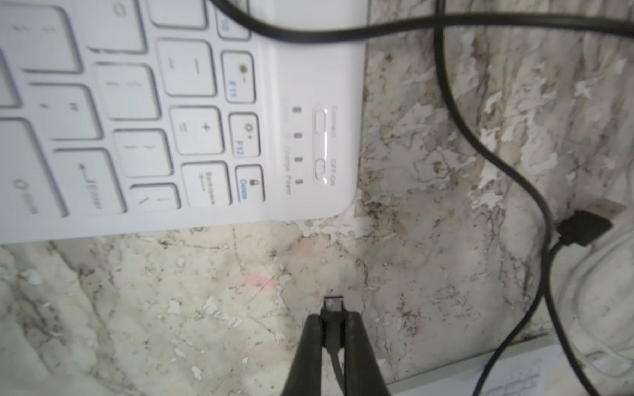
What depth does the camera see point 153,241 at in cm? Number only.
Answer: 9
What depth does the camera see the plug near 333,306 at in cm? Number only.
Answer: 9
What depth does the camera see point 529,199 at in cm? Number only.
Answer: 12
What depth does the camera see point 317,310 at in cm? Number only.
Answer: 12
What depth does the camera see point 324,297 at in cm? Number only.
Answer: 10
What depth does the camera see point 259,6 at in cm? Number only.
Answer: 7
